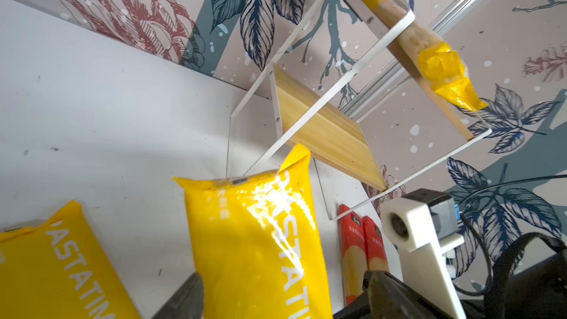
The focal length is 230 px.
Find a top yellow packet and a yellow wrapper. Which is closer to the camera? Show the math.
Top yellow packet: at (258, 259), depth ≈ 14.2 cm
Yellow wrapper: at (49, 302), depth ≈ 19.3 cm
Compare the depths: 14.2 < 19.3
Closer to the camera: top yellow packet
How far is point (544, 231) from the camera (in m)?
0.537
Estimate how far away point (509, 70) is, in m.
0.610
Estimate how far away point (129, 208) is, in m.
0.294
